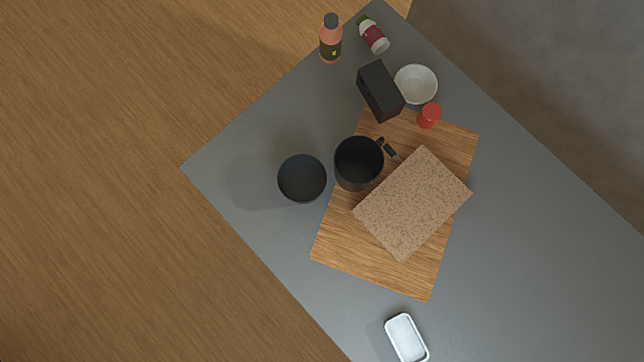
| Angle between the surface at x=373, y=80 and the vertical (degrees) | 89° |
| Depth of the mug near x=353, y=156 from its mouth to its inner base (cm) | 11.8 centimetres |
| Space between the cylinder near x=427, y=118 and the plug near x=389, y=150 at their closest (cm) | 8.2 centimetres |
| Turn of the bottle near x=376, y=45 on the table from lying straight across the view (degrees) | 58° |
